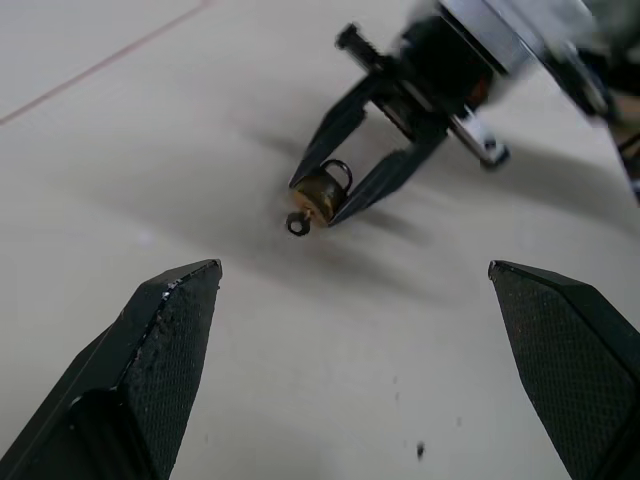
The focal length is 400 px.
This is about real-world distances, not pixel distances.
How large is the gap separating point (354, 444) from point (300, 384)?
2.6cm

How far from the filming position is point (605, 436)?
62 mm

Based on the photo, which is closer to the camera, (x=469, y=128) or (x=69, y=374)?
(x=69, y=374)

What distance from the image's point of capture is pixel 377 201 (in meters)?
0.191

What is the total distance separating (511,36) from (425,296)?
4.50 inches

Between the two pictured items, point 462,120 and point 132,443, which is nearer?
point 132,443

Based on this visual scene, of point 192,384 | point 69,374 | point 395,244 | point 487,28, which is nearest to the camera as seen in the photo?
point 69,374

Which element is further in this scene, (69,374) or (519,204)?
(519,204)

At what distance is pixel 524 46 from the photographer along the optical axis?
159mm

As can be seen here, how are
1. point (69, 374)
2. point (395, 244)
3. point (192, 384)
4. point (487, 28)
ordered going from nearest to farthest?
point (69, 374) < point (192, 384) < point (487, 28) < point (395, 244)

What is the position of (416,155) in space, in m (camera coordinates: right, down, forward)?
(0.045, -0.041, 0.186)

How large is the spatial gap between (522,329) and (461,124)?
0.370 feet

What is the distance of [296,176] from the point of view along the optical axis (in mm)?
191

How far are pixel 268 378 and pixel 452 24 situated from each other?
0.515ft

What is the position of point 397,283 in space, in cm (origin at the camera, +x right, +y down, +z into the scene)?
(3.5, 1.9, 18.2)

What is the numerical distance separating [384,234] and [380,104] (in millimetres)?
65

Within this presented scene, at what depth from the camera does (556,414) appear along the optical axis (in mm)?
75

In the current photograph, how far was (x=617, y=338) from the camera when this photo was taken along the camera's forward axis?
2.50 inches

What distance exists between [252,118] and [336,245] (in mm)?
99

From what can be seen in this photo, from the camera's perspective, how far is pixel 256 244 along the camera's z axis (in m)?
0.178

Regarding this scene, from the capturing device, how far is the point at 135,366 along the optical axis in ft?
0.198

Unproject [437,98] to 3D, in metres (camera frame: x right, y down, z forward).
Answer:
(0.052, -0.063, 0.173)

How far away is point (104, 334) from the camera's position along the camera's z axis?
0.066 m
